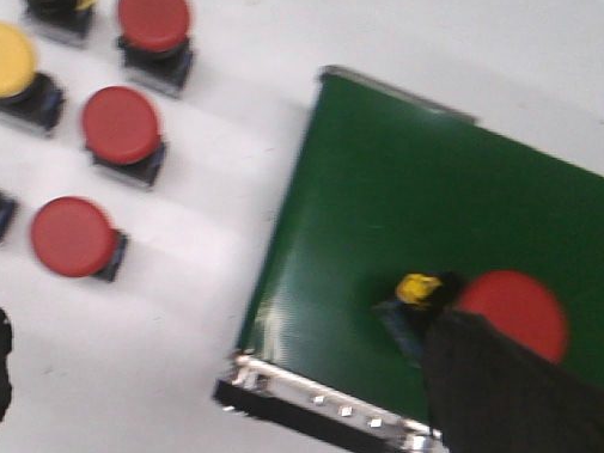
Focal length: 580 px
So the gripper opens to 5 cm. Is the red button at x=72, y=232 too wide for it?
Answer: no
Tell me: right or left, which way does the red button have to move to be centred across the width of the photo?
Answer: right
